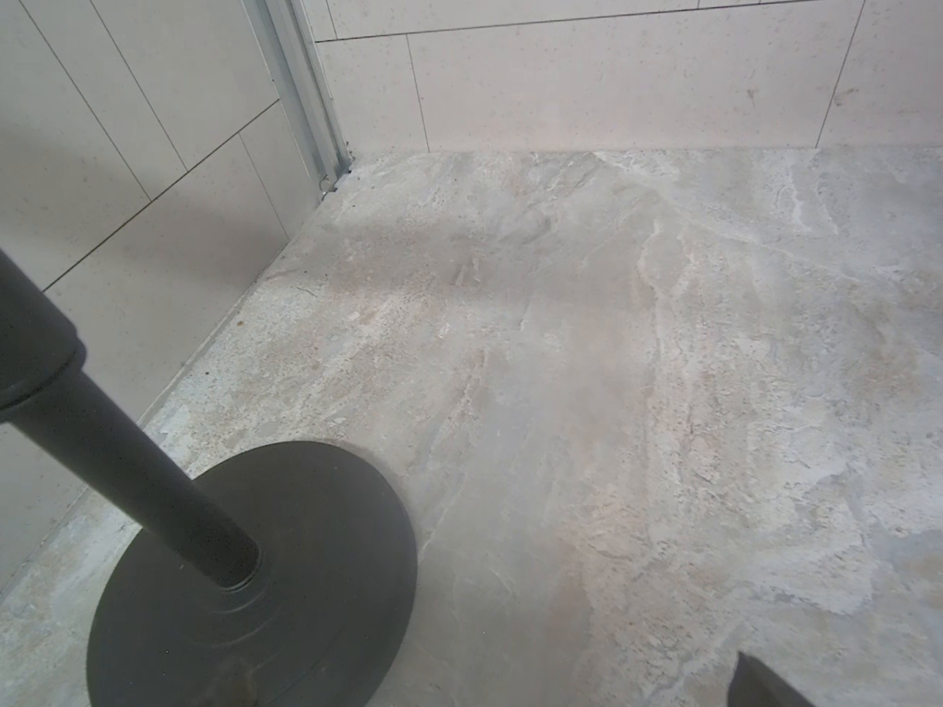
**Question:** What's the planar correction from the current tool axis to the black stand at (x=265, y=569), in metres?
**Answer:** It's 0.08 metres left and 0.04 metres down.

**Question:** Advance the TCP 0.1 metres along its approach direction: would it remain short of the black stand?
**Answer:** No.

